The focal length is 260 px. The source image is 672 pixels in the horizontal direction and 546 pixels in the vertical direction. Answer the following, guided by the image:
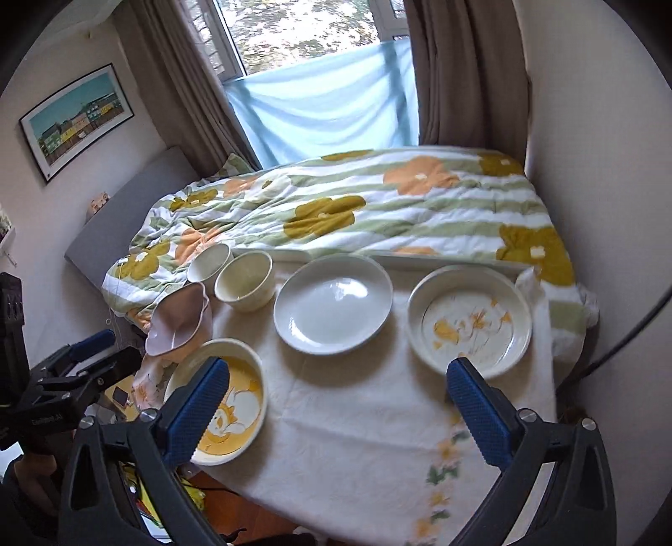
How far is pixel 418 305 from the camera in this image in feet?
1.059

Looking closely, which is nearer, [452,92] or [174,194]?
[452,92]

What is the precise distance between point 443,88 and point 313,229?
840 mm

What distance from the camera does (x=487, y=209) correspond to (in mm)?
664

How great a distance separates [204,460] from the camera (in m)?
0.241

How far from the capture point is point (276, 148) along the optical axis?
1.409 m

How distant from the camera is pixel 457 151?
88.8 centimetres

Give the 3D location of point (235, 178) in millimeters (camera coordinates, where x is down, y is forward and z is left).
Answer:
(-615, 1296, 573)

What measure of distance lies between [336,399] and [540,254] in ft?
1.958

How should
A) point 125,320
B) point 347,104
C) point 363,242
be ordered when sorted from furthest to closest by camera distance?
point 347,104 → point 125,320 → point 363,242

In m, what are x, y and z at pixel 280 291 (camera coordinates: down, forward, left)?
(0.008, 0.390, 0.086)

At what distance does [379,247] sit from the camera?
26.62 inches

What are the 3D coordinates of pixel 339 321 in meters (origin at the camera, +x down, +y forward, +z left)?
(0.049, 0.356, -0.004)

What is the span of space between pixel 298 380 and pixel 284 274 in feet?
0.636

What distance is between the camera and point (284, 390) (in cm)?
31.3

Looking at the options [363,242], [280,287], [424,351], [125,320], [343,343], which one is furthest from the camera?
[125,320]

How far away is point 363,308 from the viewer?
1.179 feet

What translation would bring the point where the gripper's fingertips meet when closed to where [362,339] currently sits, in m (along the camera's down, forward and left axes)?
(0.028, 0.179, -0.030)

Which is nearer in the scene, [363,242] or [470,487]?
[470,487]

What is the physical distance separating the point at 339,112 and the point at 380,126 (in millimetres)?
231

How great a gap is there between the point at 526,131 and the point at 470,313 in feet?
3.476

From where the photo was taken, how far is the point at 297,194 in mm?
992

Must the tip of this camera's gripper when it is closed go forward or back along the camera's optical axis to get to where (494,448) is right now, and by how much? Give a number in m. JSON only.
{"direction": "back", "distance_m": 0.066}

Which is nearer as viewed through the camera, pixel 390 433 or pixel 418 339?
pixel 390 433

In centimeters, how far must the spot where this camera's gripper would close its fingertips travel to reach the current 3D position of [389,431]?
17.9

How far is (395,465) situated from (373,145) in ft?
4.679

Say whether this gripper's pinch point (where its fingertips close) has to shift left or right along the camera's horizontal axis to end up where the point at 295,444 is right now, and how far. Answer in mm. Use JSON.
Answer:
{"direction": "left", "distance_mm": 49}
